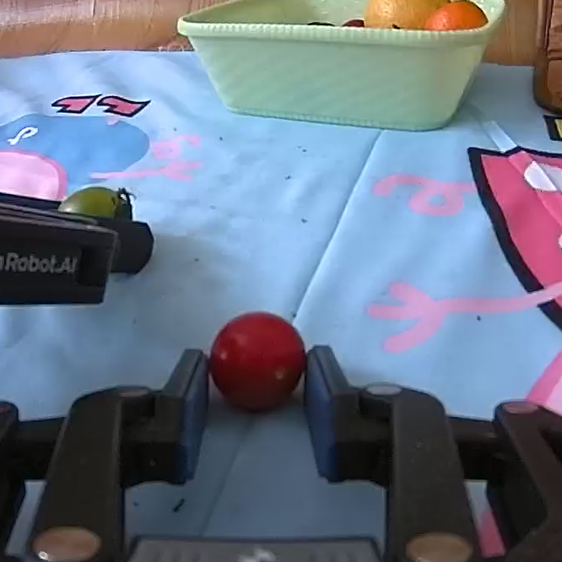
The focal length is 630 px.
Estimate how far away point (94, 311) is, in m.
0.202
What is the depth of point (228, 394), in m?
0.140
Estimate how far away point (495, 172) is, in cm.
25.7
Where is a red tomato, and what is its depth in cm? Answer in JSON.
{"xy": [257, 359], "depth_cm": 13.5}
